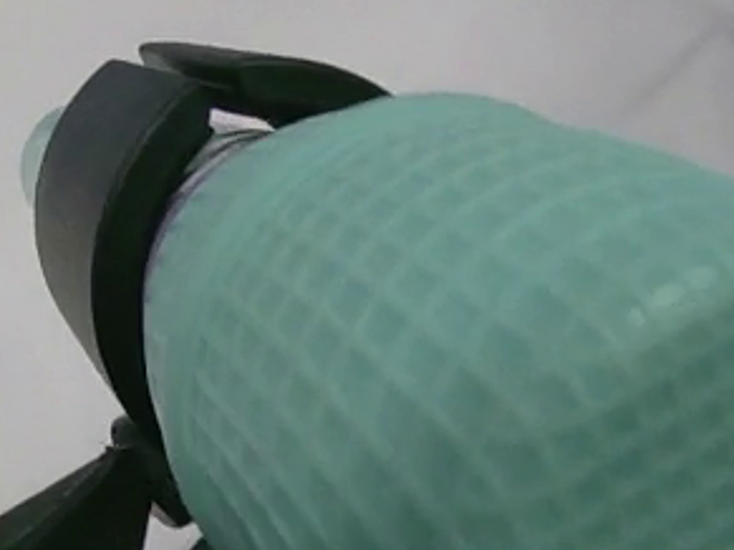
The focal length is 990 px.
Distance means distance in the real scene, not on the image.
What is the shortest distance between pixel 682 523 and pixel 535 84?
0.480 metres

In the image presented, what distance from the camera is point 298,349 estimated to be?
2.75 inches

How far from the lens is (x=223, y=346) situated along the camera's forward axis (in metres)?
0.078

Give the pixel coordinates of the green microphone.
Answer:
[535, 470]

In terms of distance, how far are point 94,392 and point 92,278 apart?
32.5 cm

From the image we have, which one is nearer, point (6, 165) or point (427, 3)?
point (6, 165)

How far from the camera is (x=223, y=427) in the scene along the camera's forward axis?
0.076m

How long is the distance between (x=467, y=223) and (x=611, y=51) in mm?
496

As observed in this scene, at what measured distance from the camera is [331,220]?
75 mm

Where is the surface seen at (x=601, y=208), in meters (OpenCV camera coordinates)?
(0.015, -0.004, 0.063)

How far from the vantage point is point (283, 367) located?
71 millimetres

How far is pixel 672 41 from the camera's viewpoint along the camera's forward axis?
0.537m

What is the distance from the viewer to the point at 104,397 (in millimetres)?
420

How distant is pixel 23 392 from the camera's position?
1.381 feet

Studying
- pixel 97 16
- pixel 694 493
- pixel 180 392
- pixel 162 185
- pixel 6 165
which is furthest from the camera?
pixel 97 16

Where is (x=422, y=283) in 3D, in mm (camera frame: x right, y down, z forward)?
(4, 1, 64)

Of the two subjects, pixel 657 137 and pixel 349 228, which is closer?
pixel 349 228
